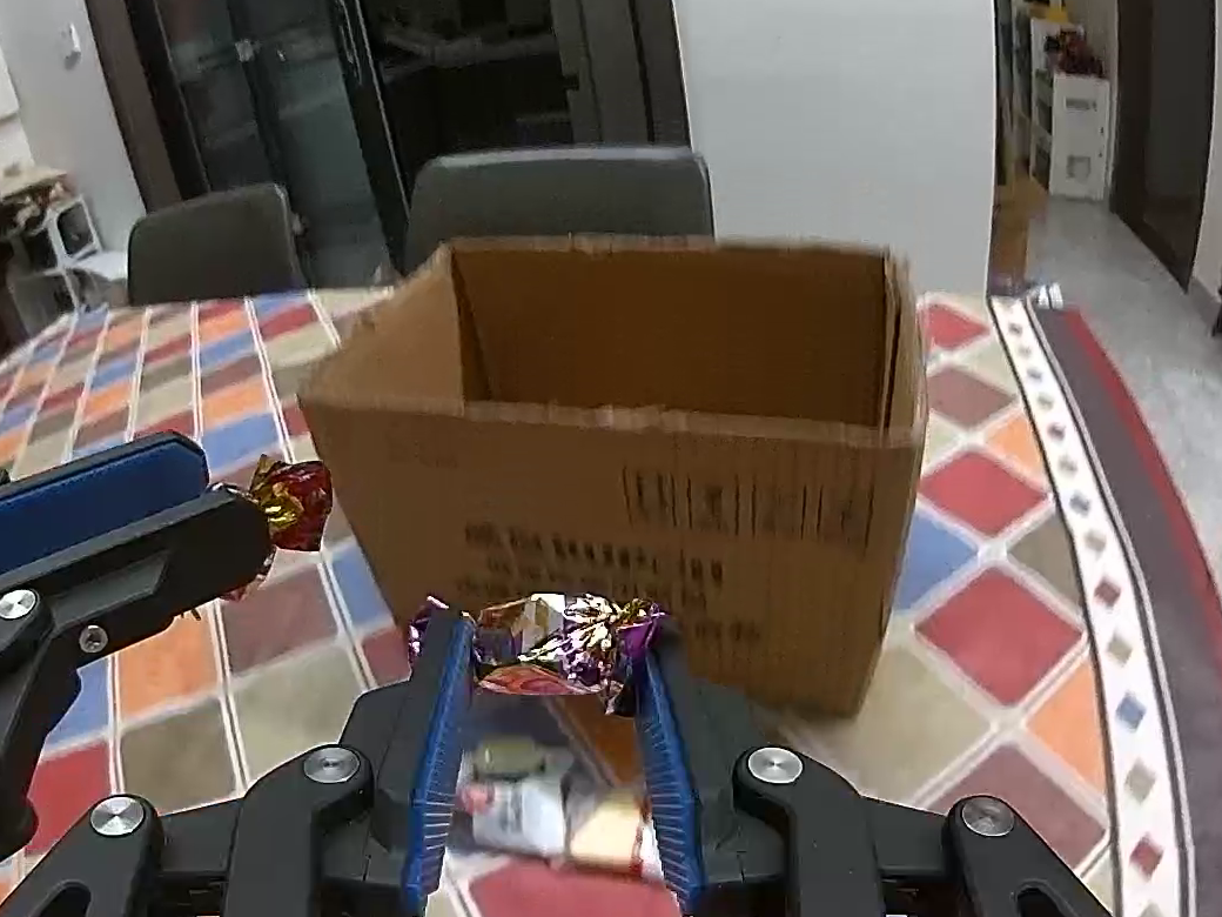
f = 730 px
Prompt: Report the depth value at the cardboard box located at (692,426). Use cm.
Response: ~21.4 centimeters

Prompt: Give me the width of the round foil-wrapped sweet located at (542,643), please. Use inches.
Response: ~0.7 inches

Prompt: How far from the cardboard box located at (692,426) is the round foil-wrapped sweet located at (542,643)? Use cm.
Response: ~11.5 centimeters

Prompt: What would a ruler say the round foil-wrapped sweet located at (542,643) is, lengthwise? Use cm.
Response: ~2.8 centimeters

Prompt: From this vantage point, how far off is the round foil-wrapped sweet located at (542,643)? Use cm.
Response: ~11.4 centimeters

